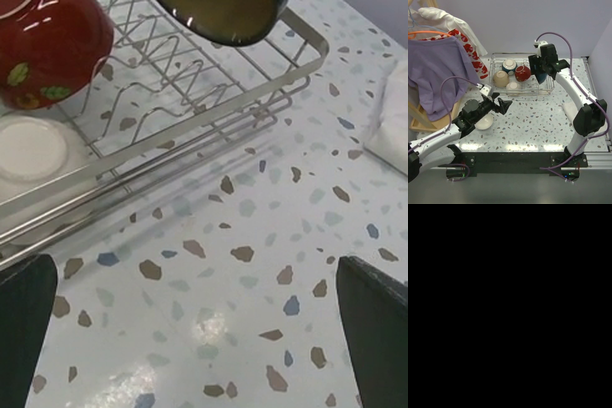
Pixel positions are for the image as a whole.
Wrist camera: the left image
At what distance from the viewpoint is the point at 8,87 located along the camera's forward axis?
14.06 inches

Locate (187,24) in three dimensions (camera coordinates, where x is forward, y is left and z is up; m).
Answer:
(0.361, 0.012, 0.135)

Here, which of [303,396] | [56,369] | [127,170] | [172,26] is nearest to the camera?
[56,369]

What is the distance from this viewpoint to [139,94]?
475 mm

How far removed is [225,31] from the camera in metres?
0.344

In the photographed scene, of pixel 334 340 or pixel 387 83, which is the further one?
pixel 387 83

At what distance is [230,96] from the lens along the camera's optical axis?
505mm

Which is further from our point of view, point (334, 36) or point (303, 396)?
point (334, 36)

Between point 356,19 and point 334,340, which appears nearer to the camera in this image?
point 334,340

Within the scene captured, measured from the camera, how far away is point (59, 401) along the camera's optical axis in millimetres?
304

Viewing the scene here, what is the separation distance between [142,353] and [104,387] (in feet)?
0.108

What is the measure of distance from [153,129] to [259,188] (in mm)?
113

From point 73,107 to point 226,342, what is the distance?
249mm

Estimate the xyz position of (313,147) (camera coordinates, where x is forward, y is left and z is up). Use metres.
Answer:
(0.490, -0.112, 0.057)

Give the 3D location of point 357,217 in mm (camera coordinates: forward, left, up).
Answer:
(448, -143, -13)

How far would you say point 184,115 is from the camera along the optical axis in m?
0.474

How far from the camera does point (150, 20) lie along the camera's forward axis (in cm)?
54.9

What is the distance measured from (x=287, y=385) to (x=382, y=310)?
0.834 feet

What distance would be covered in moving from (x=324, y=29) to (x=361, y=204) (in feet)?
0.934

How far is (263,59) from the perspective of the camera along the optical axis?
0.557 meters

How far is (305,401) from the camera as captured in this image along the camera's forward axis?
338 mm

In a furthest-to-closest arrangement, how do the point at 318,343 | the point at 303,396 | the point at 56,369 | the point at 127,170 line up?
the point at 127,170 → the point at 318,343 → the point at 303,396 → the point at 56,369

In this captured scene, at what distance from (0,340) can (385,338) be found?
3.46 inches
